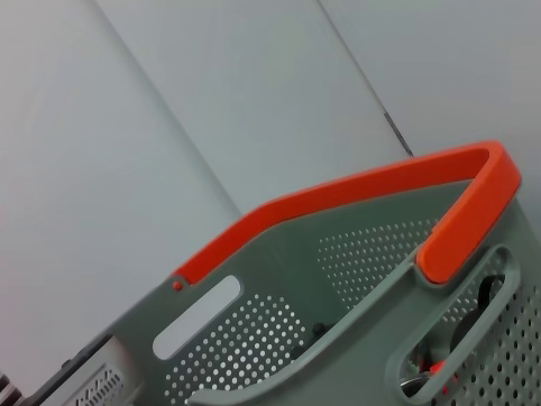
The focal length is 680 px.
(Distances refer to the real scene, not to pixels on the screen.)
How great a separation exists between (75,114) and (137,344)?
1.197 feet

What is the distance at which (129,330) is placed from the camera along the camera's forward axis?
2.043 feet

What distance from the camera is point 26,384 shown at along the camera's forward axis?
84.1 cm

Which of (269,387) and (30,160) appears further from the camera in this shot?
(30,160)

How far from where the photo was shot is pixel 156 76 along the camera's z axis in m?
0.874

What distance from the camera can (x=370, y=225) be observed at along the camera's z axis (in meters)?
0.591

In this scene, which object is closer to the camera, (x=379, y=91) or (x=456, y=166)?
(x=456, y=166)

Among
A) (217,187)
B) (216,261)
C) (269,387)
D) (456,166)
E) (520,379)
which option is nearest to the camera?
(269,387)

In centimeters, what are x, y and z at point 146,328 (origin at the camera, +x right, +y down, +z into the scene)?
(-11.3, 11.4, 63.3)

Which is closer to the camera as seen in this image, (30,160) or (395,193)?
(395,193)

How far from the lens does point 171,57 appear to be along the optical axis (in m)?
0.819

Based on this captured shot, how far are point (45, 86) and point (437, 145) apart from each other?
0.509 metres

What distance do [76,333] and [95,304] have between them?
0.041 m

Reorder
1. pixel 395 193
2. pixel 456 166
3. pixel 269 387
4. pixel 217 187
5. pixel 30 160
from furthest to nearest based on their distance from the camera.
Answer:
1. pixel 217 187
2. pixel 30 160
3. pixel 395 193
4. pixel 456 166
5. pixel 269 387

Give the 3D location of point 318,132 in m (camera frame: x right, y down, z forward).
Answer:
(0.049, -0.073, 0.699)

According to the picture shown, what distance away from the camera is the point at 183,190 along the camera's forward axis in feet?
3.068

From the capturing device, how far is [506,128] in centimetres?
51.5

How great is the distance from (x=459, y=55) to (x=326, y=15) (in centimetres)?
13.3

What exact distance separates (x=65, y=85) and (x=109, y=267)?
236 mm

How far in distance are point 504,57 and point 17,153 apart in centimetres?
59.6

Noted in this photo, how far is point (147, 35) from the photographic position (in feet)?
2.710

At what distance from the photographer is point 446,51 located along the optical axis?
51.0 cm

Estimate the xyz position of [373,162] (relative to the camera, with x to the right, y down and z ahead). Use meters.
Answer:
(0.101, -0.040, 0.661)
